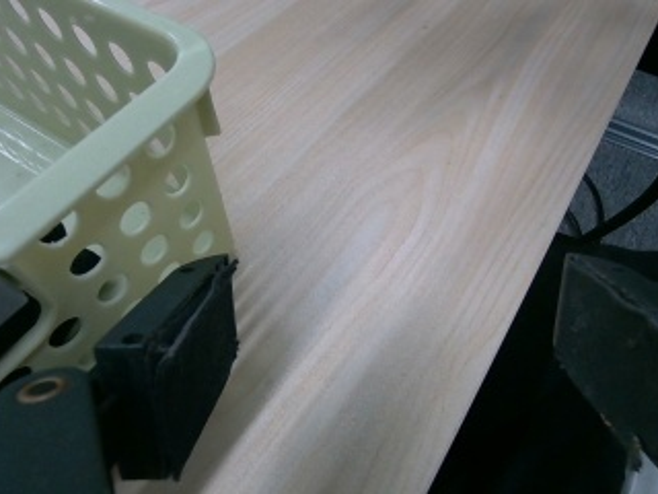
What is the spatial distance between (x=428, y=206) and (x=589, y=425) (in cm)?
14.8

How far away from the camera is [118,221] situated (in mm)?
111

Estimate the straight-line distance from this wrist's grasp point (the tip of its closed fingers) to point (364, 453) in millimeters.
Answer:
59

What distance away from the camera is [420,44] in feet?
0.805

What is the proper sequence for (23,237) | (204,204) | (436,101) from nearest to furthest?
(23,237)
(204,204)
(436,101)

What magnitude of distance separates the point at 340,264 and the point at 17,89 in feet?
0.511

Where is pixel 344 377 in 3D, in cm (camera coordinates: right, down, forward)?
(0.5, 4.3, 14.6)

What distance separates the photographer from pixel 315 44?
0.246 meters

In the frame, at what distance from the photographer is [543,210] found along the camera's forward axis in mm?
181

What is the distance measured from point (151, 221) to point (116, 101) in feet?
0.174

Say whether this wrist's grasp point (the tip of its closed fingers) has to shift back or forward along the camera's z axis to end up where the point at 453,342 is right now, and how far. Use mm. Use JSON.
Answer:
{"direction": "forward", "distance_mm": 39}

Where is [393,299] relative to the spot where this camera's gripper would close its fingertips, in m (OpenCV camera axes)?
(0.006, 0.011, 0.048)

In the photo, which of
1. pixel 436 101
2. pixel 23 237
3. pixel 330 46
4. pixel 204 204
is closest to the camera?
pixel 23 237

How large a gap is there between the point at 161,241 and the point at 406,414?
91 mm

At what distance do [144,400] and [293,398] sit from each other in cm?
8.4

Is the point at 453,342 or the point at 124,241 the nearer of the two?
the point at 124,241

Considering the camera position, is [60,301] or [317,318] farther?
[317,318]

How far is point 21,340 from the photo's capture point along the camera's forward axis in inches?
4.11

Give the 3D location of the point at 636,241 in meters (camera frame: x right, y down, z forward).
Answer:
(0.772, -0.013, 1.063)

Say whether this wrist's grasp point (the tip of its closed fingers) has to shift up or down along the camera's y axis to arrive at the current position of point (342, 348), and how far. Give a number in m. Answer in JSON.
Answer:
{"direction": "down", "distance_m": 0.027}

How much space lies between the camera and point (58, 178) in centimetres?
8.5

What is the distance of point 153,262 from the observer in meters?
0.132

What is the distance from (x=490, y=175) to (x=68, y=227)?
0.521 ft

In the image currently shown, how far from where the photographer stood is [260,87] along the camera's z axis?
22.6 centimetres

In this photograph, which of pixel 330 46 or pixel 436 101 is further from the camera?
pixel 330 46

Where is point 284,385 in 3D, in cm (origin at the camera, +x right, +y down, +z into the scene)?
(-1.4, 4.5, 14.5)

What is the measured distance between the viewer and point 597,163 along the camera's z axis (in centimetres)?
120.8
